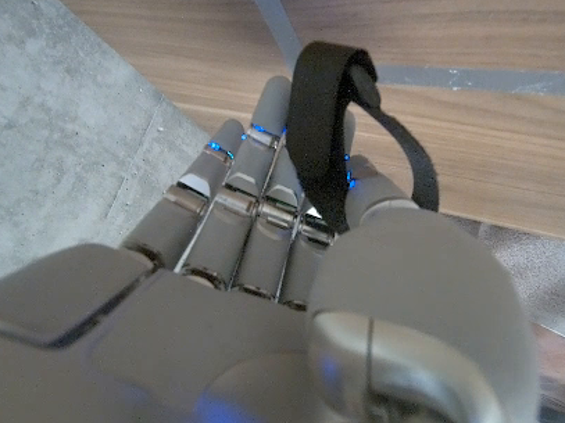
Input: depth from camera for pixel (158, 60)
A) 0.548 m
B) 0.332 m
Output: B
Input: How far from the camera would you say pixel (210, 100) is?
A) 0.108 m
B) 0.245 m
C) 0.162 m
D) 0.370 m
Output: D
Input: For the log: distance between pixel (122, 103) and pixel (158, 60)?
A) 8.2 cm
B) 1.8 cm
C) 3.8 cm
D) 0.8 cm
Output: A
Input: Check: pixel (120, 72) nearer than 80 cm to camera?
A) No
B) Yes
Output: B
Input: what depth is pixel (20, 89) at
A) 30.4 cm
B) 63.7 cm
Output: A
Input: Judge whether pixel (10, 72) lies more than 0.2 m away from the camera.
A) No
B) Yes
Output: B
